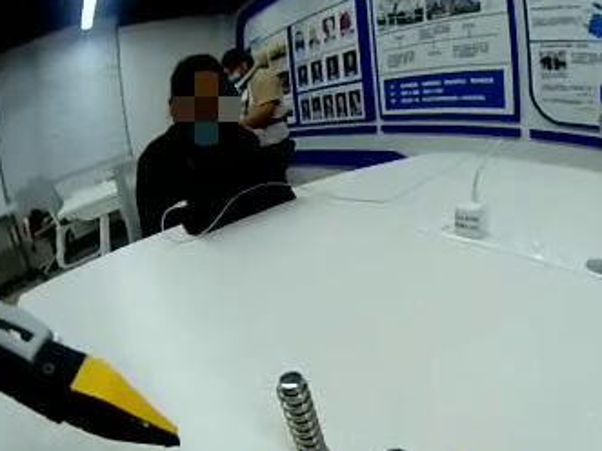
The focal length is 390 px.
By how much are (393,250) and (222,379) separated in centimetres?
26.1

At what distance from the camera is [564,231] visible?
410 mm

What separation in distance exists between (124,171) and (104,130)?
3.26m

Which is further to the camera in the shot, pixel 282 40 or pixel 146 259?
pixel 282 40

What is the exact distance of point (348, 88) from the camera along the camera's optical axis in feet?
10.27

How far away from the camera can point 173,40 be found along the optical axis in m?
4.26

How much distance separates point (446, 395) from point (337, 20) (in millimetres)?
3363

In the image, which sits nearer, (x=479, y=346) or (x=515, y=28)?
(x=479, y=346)

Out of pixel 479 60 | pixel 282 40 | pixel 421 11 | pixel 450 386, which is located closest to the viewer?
pixel 450 386

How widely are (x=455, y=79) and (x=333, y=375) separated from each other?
246.3 centimetres

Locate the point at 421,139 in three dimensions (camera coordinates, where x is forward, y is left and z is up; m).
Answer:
(2.658, -0.847, 0.651)

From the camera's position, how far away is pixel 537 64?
1.73m

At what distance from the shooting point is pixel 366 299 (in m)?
0.34

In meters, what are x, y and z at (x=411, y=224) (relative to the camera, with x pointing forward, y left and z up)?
(0.522, -0.155, 0.003)

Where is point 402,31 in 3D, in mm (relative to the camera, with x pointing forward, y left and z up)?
(2471, -649, 1436)

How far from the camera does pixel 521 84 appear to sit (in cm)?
186.3

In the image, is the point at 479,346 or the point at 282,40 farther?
the point at 282,40

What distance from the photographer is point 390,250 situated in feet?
1.46

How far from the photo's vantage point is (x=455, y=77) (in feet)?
7.34

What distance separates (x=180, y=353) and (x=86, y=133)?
177.38 inches

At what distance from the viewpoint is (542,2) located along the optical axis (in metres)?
1.55

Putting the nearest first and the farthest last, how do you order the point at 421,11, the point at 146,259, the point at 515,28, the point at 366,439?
1. the point at 366,439
2. the point at 146,259
3. the point at 515,28
4. the point at 421,11

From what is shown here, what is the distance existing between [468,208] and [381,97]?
2.66m
